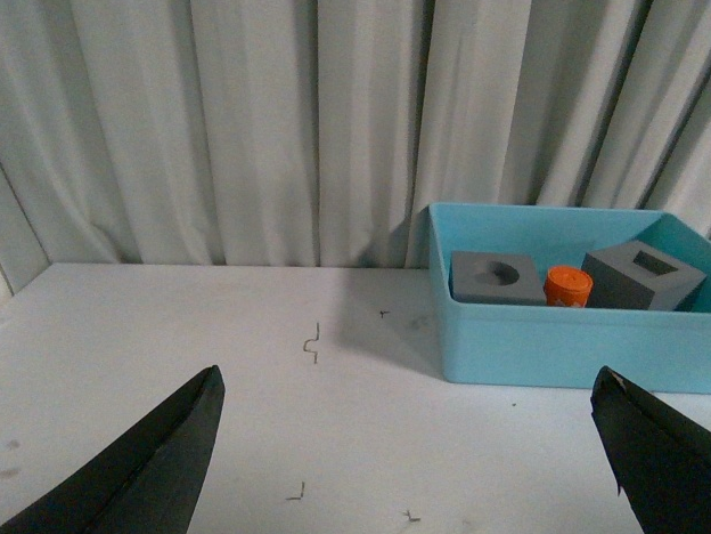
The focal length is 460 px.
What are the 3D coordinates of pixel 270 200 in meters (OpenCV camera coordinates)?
(-0.109, -0.086, 0.590)

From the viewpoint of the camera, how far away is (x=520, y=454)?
1.283 feet

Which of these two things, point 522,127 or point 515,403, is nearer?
point 515,403

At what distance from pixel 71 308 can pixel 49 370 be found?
0.354ft

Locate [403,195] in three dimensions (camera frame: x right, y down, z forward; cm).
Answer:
(6.3, -9.2, 59.0)

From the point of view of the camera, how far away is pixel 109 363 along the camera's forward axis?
48.7 cm

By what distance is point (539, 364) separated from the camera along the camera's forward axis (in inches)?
17.30

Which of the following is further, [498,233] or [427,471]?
[498,233]

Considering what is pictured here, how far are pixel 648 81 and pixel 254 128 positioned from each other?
0.46 metres

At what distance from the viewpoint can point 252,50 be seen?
1.617 ft

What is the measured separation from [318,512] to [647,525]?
12.14 inches

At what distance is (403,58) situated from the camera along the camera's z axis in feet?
1.65

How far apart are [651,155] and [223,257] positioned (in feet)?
1.89

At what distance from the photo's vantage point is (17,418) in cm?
42.1

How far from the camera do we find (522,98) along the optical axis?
1.782 feet

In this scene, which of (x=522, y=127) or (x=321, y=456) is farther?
(x=522, y=127)

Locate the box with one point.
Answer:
(563,344)

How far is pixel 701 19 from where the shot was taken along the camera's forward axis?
47.6 cm
